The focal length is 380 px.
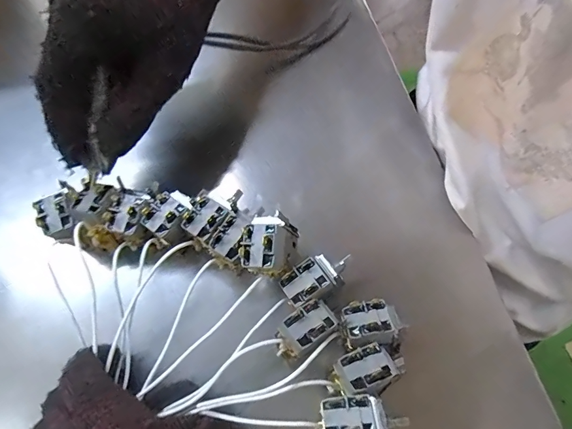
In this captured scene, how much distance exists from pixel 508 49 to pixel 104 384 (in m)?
0.345

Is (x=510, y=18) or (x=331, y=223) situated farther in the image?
(x=331, y=223)

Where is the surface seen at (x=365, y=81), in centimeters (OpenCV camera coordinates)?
(8.8, -14.8, 42.7)

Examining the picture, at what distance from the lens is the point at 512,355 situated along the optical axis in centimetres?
38.2

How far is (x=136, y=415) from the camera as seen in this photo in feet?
0.723

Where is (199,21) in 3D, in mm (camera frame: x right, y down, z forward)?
(-61, -135, 267)

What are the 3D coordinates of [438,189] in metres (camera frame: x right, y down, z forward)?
(0.178, -0.029, 0.449)

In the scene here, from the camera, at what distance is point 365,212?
1.510 feet

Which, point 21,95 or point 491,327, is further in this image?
point 21,95

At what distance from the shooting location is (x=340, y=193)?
1.503 feet

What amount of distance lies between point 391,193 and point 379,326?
242 millimetres

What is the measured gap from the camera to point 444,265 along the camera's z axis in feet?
1.447

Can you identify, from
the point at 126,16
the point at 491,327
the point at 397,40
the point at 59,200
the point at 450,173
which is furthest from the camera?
the point at 397,40

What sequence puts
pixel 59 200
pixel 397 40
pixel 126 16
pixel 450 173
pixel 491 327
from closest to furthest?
pixel 126 16 → pixel 59 200 → pixel 450 173 → pixel 491 327 → pixel 397 40

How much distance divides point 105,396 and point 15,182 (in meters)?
0.507

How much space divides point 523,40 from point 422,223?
232 mm

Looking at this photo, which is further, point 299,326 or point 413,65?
point 413,65

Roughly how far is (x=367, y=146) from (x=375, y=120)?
3.1cm

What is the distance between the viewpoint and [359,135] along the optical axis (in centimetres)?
44.8

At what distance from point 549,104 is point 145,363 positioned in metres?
0.332

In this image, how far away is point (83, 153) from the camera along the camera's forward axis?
258mm

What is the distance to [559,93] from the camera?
0.773ft

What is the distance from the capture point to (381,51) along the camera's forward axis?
42.0cm
